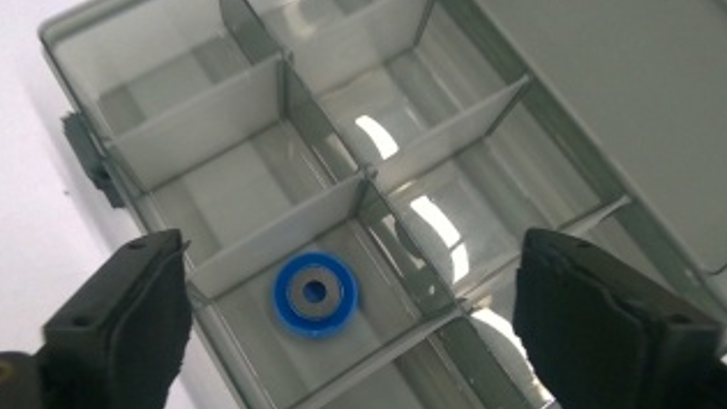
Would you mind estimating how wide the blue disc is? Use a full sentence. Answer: A gripper closing on the blue disc needs an opening of about 3 centimeters.
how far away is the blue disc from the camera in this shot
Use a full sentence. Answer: The depth of the blue disc is 17 centimeters.
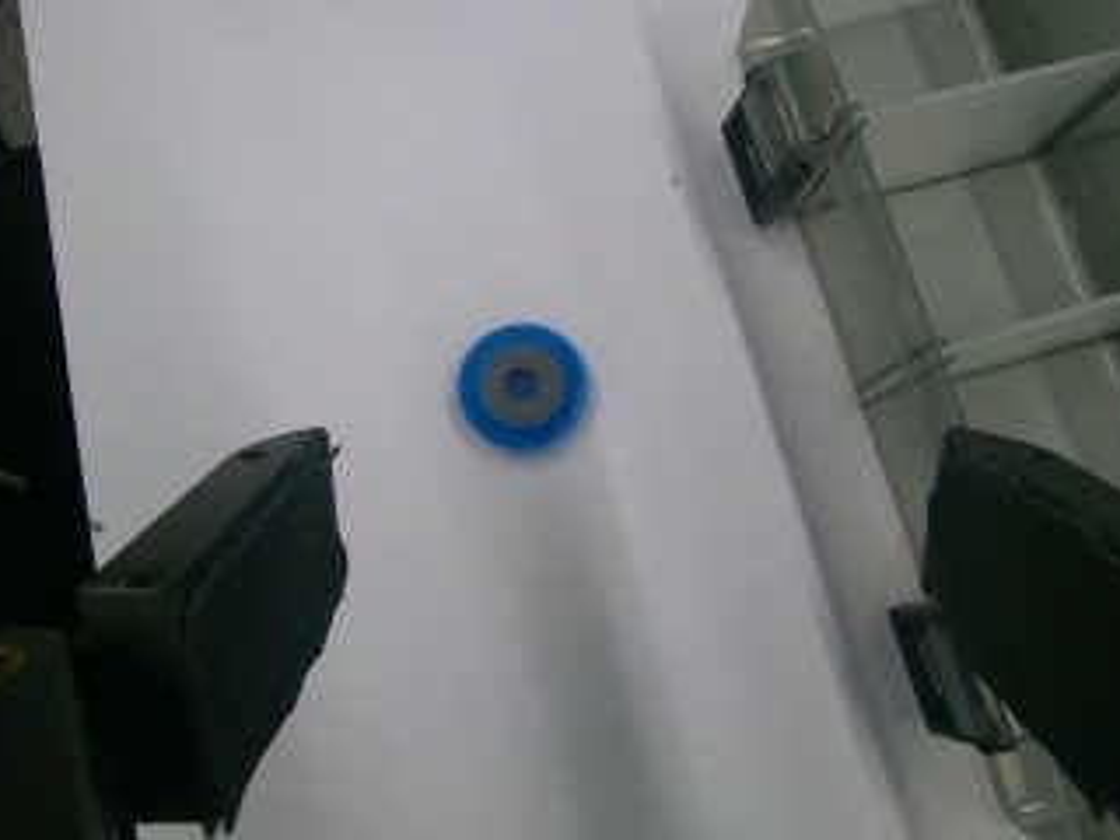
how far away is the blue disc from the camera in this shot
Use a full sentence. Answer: The depth of the blue disc is 17 centimeters.
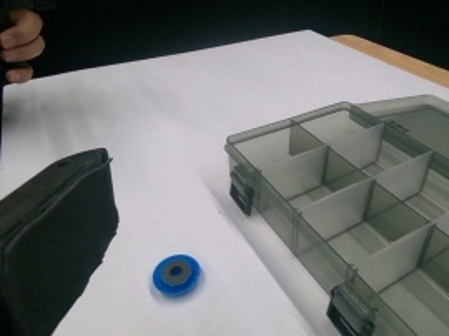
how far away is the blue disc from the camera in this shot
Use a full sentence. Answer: The depth of the blue disc is 23 centimeters.
